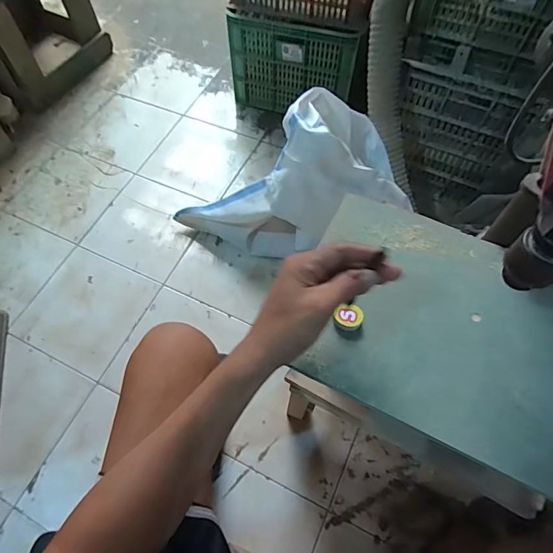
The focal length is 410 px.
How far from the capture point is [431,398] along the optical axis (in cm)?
40.9

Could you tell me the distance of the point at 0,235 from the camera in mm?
1137

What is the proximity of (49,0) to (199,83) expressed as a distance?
787mm

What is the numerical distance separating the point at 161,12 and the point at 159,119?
1.951ft

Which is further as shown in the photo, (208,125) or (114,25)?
(114,25)

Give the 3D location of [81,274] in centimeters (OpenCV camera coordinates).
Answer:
(-54.0, -0.6, 109.1)

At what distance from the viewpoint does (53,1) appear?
1605 millimetres

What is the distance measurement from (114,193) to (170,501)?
108.4cm

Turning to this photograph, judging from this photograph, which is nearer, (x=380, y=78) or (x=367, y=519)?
(x=367, y=519)

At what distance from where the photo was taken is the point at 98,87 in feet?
4.74

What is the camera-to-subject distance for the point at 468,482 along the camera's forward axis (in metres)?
0.56

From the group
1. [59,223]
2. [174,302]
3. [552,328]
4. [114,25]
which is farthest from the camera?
[114,25]

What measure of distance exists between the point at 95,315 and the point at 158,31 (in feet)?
3.93

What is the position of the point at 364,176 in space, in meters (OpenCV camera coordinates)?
(0.169, -0.196, 0.818)

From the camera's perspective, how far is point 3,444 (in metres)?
0.88

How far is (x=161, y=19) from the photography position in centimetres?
162.9

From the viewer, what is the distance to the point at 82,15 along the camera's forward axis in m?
1.36

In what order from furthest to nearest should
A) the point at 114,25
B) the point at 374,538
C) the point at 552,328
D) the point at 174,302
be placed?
the point at 114,25 > the point at 174,302 > the point at 374,538 > the point at 552,328

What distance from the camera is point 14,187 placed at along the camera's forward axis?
122.5 cm

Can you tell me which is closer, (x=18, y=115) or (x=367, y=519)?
(x=367, y=519)

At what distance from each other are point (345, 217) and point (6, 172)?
123.3 centimetres

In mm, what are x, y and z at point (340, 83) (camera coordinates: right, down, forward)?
(181, -557, 1206)

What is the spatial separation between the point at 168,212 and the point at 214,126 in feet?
1.23
